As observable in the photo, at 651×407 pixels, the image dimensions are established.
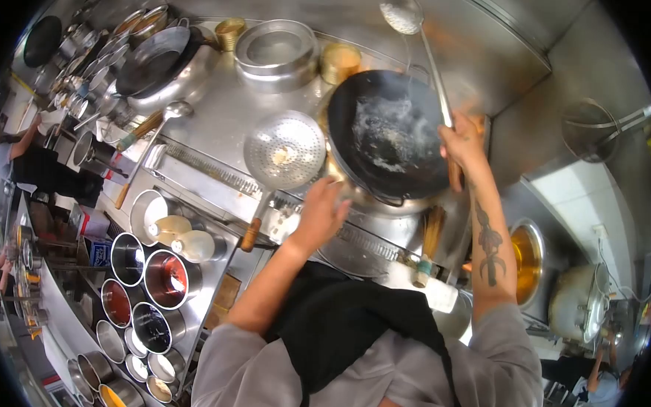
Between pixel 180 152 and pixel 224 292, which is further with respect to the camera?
pixel 224 292

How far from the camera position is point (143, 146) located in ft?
2.16

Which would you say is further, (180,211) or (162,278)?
(180,211)

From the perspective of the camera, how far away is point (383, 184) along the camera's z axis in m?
0.70

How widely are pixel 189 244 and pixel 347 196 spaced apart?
1.646 ft

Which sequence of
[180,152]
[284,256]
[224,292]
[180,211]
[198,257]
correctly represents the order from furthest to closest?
[224,292], [180,152], [180,211], [198,257], [284,256]

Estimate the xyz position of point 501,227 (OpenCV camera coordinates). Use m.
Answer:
(0.300, 0.037, 0.301)

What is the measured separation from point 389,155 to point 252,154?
1.455 feet

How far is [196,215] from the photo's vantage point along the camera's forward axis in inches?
27.13

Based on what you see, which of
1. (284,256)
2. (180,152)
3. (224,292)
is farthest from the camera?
(224,292)

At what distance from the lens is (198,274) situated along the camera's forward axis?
24.68 inches

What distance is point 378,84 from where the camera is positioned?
2.243 ft

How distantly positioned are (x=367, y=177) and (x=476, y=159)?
40.3 cm

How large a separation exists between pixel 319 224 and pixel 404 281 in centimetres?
39.4

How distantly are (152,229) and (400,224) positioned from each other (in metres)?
0.78

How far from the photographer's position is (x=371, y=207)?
78.8cm

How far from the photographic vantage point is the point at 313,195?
0.46 metres

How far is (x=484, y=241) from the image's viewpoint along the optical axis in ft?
1.04

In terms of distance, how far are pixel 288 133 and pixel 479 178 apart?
1.972 feet

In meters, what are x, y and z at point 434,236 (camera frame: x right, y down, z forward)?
(0.361, 0.108, 0.691)

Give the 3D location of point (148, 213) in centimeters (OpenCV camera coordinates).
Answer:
(-60.5, 2.6, 60.8)

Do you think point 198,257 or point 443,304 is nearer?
point 198,257

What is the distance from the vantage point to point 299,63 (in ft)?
2.47
